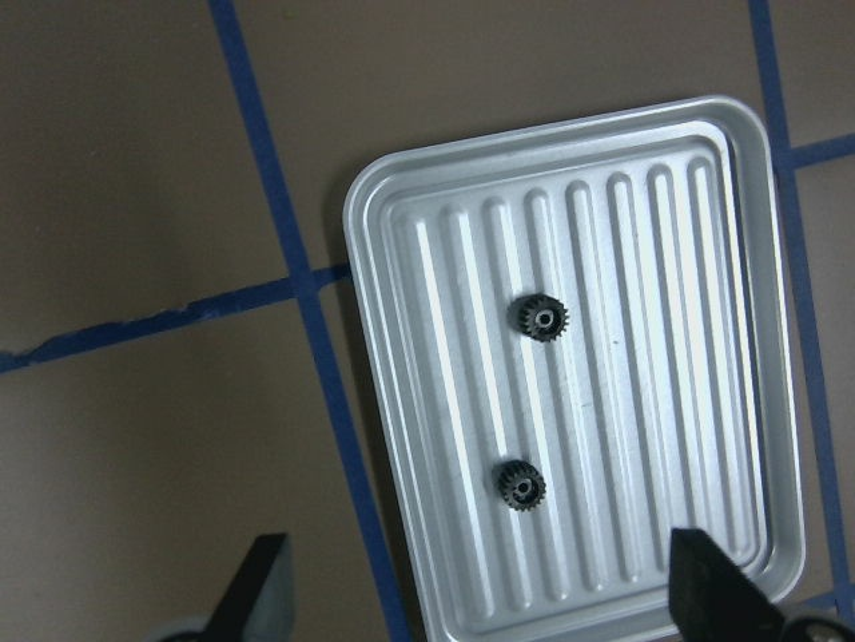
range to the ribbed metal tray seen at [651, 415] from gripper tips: 18.0cm
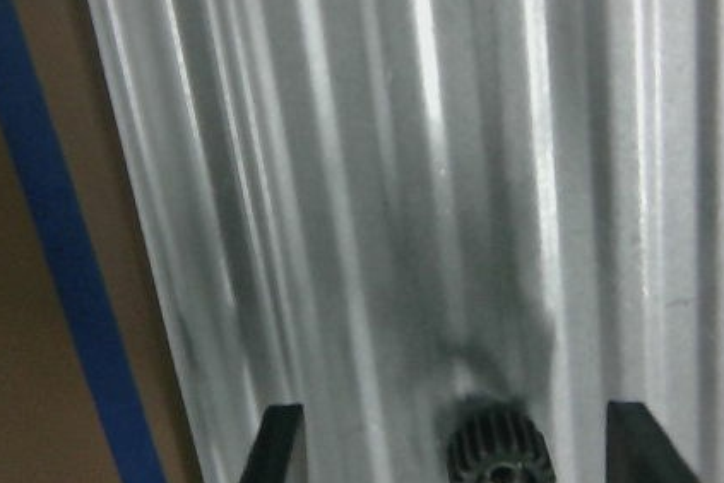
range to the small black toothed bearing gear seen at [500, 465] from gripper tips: 1.0cm
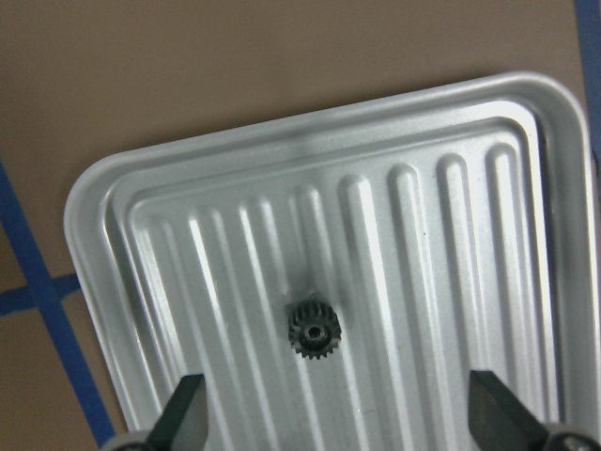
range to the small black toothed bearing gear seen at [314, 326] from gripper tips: 2.6cm
